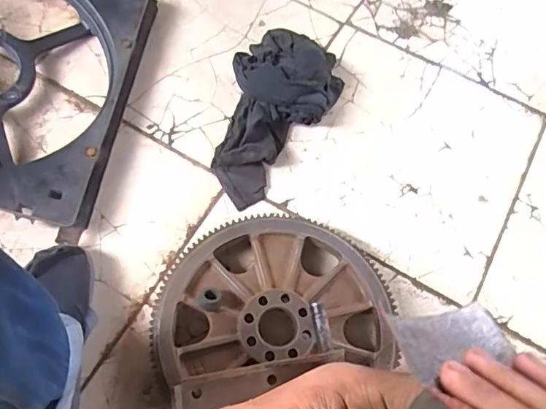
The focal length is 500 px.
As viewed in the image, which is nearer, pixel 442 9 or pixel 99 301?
pixel 99 301

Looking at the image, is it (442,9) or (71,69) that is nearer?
(71,69)

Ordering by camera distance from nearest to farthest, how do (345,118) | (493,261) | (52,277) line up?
(52,277)
(493,261)
(345,118)

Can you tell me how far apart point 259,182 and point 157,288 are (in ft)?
0.728

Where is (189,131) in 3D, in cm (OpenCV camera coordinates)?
(-13.9, -12.1, 82.8)

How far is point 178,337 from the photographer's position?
2.241 feet

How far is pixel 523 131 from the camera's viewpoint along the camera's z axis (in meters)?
0.845

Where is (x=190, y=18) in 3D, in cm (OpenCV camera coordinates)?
(-15.3, -34.5, 92.5)

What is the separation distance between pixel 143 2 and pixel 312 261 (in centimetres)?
55.5

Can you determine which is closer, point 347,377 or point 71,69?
point 347,377

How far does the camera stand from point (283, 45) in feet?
2.852

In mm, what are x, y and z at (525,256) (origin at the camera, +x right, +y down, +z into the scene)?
(382, 79, 752)

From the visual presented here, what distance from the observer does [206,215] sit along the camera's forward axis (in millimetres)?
757

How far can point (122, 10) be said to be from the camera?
0.860 m

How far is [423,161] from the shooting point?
0.812 meters

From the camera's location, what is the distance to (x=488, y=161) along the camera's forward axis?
2.672ft

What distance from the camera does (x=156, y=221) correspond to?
29.77 inches

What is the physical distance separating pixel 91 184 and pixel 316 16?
52.6cm

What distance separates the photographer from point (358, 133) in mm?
839

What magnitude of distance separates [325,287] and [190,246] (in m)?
0.199

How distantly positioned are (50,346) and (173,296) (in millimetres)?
190

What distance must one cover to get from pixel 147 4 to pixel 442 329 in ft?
2.725

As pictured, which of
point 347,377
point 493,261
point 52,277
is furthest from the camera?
point 493,261
